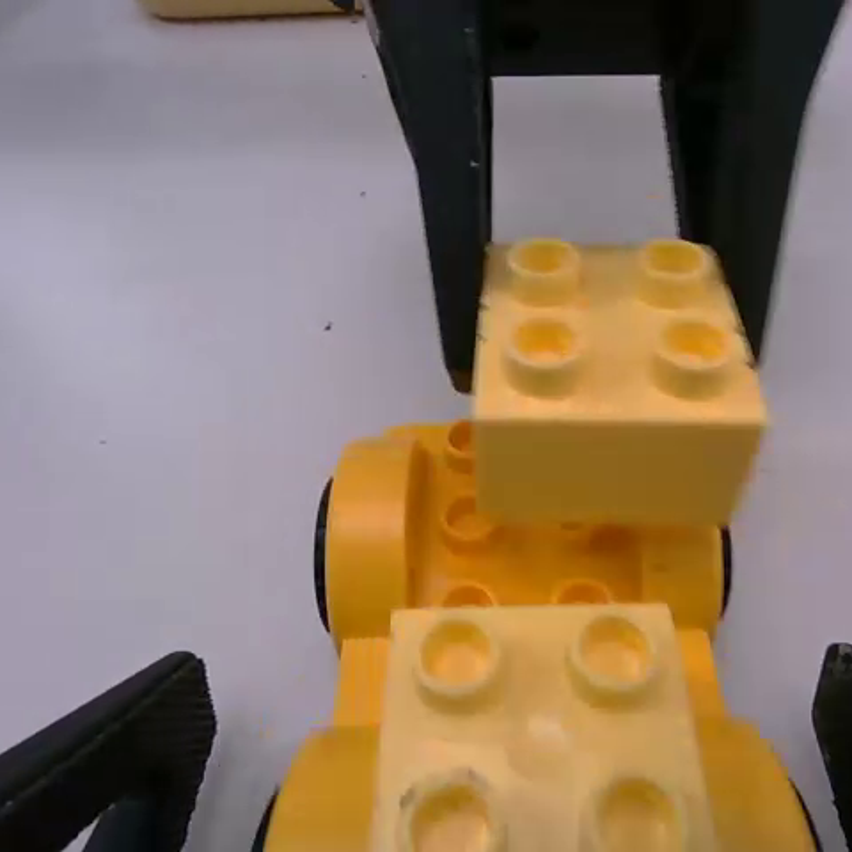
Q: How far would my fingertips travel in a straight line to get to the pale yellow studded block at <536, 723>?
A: 2.6 centimeters.
